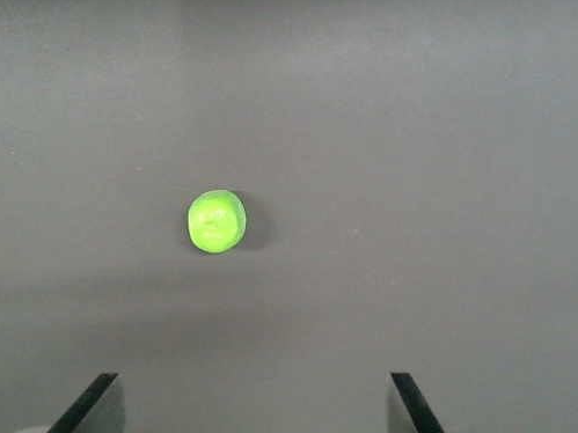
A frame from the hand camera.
[request] how far away is pixel (519,169) from the camera in this shot
Measure in inches.
[reply] 22.8
[request] From the camera's point of view, is pixel (461,31) more than 10 inches away?
[reply] yes
[request] Distance of pixel (289,197) from camera < 30 inches?
[reply] yes
[request] please estimate depth for pixel (569,199)
Measure in inches.
[reply] 23.1
[request] Guess how far pixel (241,37) is from the lens. Measure in inches.
[reply] 21.5
[request] How far away from the viewer does pixel (240,323) sit, in inches?
[reply] 24.2
[request] From where this photo was taken, how far away is pixel (412,182), in inches?
[reply] 22.9
